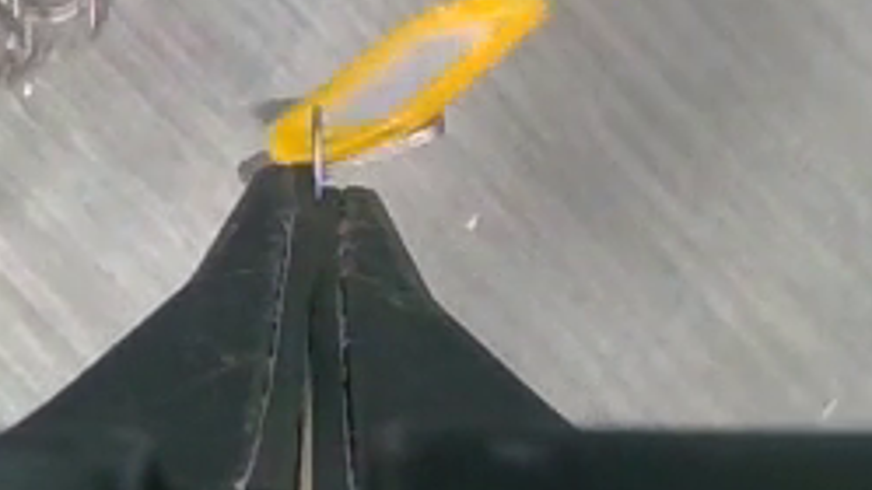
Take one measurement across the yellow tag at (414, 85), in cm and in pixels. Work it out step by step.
True size ≈ 1.8 cm
Opposite edges: (381, 40), (437, 116)
Size in the image = √((437 − 381)² + (116 − 40)²) = 94 px
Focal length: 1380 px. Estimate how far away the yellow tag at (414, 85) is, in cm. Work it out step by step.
Distance = focal length × true size / size in the image = 1380 × 1.8 / 94 = 26.4 cm
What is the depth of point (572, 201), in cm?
26.2
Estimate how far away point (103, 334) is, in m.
0.280
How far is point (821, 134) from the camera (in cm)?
25.3
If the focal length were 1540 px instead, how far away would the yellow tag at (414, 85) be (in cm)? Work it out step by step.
Distance = focal length × true size / size in the image = 1540 × 1.8 / 94 = 29.5 cm
